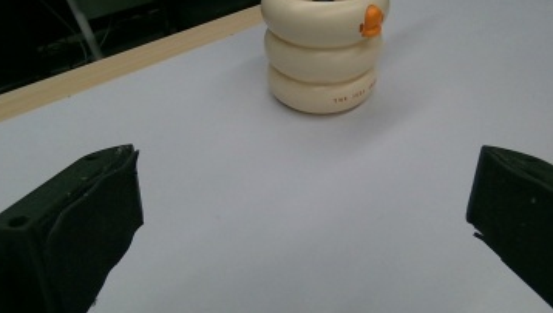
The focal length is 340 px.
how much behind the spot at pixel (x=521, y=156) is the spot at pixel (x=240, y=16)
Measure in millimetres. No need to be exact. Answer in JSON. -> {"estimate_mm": 428}
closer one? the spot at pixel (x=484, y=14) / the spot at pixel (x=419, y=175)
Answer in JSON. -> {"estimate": "spot at pixel (x=419, y=175)"}
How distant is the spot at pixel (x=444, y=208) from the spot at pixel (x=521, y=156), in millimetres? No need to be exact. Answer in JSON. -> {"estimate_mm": 158}
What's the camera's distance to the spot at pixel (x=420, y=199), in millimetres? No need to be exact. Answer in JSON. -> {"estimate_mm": 233}
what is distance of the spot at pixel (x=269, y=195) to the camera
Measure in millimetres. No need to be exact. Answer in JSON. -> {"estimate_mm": 242}
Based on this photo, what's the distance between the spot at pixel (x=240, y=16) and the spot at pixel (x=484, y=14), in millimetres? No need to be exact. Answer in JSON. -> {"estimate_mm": 337}
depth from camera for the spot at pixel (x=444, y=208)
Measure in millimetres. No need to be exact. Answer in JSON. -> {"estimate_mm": 226}
